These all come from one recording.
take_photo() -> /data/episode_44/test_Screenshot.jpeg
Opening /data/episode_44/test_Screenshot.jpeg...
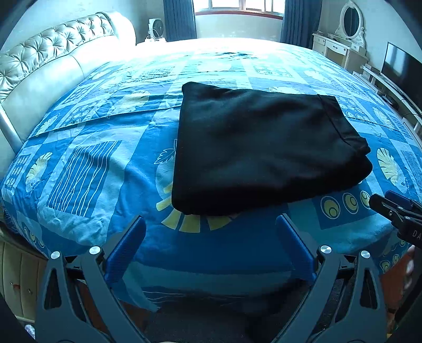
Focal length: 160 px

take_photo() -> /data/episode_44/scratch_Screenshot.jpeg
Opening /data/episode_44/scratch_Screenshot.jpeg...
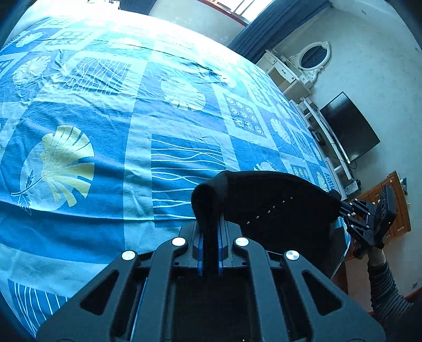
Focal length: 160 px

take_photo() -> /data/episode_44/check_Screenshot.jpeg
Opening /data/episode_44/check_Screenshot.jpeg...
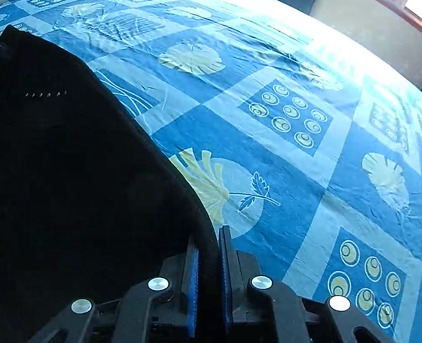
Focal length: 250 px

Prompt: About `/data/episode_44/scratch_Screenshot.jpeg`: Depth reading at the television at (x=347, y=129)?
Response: The television at (x=347, y=129) sits about 140.5 cm away.

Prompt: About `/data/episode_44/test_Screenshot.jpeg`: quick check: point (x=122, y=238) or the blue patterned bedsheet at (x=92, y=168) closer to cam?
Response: The nearer one is point (x=122, y=238).

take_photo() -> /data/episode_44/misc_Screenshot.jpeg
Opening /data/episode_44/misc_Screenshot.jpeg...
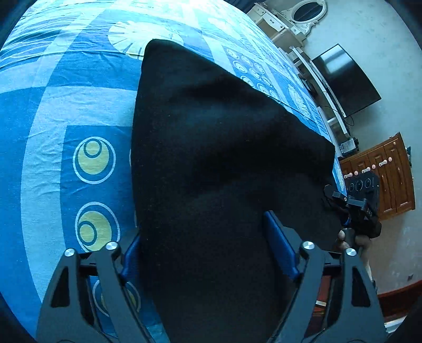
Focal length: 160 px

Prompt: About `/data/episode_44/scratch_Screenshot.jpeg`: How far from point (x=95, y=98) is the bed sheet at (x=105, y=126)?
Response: They're about 7.8 cm apart.

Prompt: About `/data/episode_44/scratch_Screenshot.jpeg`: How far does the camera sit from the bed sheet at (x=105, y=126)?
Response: Approximately 22.0 cm.

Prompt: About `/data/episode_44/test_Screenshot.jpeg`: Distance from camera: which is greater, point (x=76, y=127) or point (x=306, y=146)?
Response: Point (x=76, y=127) is the more distant one.

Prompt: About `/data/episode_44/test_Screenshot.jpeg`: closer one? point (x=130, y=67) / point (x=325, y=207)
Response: Point (x=325, y=207), I think.

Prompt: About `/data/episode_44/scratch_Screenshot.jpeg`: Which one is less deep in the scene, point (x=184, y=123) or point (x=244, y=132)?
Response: Point (x=184, y=123) is the nearer one.

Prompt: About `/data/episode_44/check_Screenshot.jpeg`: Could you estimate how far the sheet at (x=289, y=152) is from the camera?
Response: Around 35.1 cm.

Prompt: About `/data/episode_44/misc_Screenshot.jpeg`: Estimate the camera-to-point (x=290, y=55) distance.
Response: Depth: 150.8 cm.

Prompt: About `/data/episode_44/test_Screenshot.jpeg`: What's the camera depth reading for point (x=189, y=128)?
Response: Somewhere near 18.7 cm.

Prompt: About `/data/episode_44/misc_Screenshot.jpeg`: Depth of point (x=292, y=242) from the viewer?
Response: Roughly 7.3 cm.

